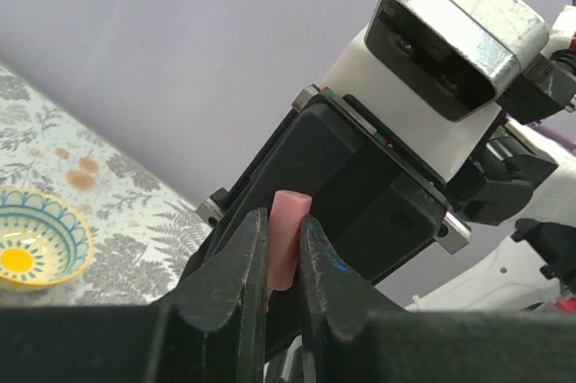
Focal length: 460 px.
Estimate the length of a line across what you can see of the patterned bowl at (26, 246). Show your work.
Real size ≈ 10.1 cm
Endpoints: (26, 189), (26, 285)
Apparent size = 285 - 189 = 96 px
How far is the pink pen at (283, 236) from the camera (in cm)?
13.7
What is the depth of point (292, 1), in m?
0.65
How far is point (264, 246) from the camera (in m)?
0.12
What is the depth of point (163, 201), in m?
0.70
